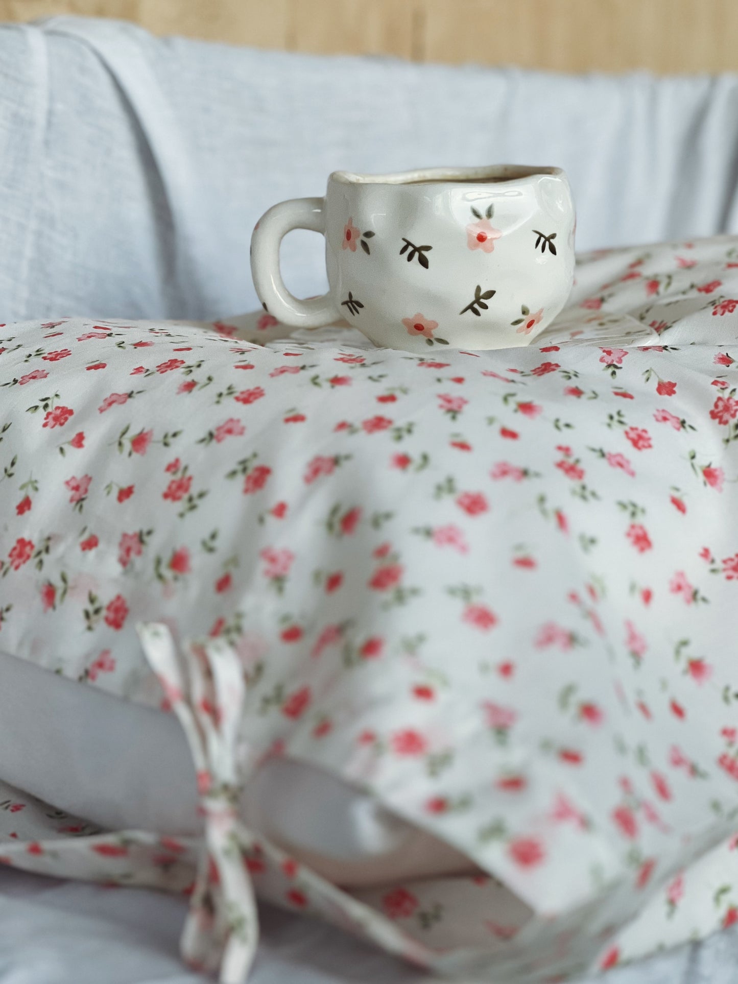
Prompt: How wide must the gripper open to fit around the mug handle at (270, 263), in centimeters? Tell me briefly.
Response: My estimate is 3.2cm.

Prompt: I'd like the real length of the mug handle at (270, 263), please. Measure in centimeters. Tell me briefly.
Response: close to 5.0cm

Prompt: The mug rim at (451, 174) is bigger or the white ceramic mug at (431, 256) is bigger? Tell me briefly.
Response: I think the white ceramic mug.

